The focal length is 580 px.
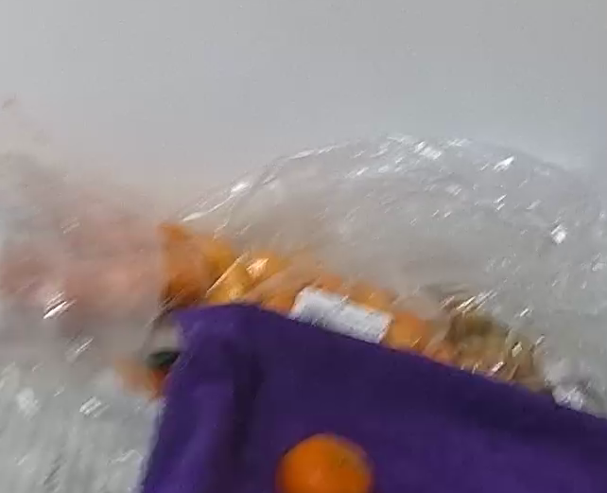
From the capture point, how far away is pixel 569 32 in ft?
1.327

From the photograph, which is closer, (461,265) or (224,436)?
(224,436)

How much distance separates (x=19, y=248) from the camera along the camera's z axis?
0.857 feet

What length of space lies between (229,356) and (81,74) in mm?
242

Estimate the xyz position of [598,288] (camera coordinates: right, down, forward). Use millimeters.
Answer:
(232, 18, 415)

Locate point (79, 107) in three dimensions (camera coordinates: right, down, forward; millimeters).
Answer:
(-152, -105, 387)

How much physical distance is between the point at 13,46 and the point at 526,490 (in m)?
0.439

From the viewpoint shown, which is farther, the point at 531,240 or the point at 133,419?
the point at 531,240

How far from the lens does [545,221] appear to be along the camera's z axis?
0.330 meters

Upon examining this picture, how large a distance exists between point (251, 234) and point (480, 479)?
0.654ft

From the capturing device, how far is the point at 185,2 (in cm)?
37.0

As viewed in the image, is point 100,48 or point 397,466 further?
point 100,48

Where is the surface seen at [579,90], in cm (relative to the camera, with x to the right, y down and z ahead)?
(22.3, -13.7, 42.4)

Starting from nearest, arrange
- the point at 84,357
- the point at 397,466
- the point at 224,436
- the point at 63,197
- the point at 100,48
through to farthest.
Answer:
the point at 224,436
the point at 84,357
the point at 397,466
the point at 63,197
the point at 100,48

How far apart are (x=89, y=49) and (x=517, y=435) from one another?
0.376 meters

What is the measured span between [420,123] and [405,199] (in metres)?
0.069

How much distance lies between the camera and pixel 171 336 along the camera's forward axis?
0.317m

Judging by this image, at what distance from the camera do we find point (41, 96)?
0.379 metres

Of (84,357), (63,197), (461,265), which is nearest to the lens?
(84,357)

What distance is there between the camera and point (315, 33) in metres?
0.390

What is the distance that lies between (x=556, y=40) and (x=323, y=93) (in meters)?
0.191

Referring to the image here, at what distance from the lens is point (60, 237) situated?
0.284m

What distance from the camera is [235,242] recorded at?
1.187 feet
